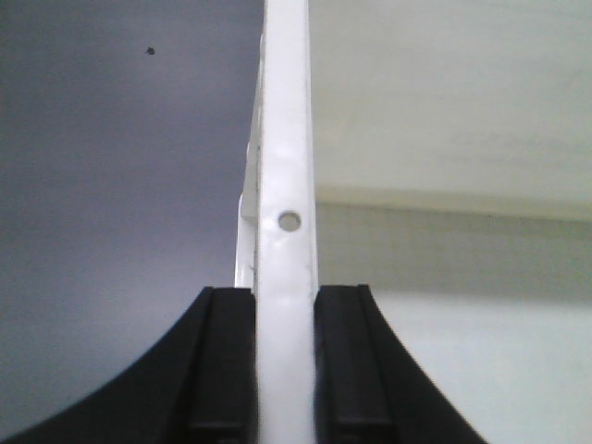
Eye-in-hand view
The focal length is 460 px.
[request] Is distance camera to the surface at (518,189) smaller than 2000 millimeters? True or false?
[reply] true
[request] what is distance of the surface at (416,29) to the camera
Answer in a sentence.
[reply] Its depth is about 267 millimeters.
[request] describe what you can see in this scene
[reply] a long white bar or edge with a small round mark runs up the middle of the view, with dark gripper fingers on either side of it near the bottom. to the left is a plain grey-blue surface with a tiny dark speck, and to the right are pale, cream-coloured surfaces. the whole picture is a bit blurry.
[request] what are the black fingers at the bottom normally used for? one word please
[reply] gripping
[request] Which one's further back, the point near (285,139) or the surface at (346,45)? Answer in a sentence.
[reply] The surface at (346,45) lies farther out.
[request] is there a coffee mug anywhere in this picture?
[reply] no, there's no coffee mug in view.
